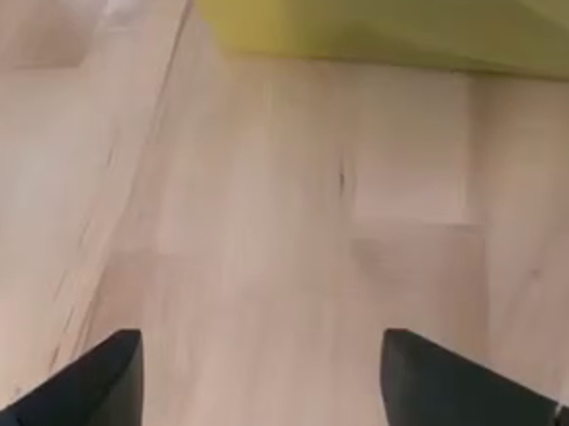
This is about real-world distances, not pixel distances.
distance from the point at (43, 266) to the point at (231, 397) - 4 in
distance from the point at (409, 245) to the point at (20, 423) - 7 in
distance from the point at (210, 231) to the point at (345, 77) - 4 in
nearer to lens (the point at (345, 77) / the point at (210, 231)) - the point at (210, 231)
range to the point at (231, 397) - 8 in
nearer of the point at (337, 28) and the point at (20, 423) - the point at (20, 423)
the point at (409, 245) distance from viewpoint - 9 in
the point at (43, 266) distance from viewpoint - 10 in
